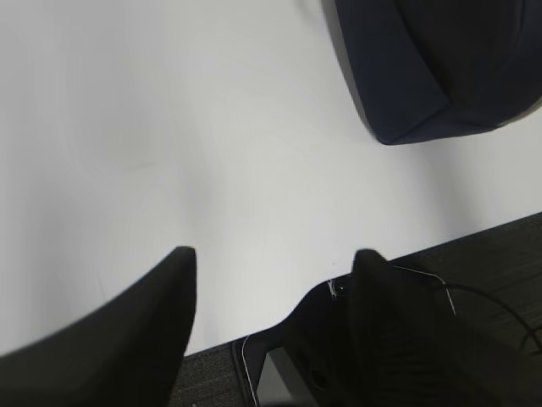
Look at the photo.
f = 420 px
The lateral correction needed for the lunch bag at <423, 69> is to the right.
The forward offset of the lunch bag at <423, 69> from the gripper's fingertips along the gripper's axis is 0.246 m.
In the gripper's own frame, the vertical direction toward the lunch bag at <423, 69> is up.
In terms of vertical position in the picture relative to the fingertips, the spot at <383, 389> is further down.
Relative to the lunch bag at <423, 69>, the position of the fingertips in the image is lower.
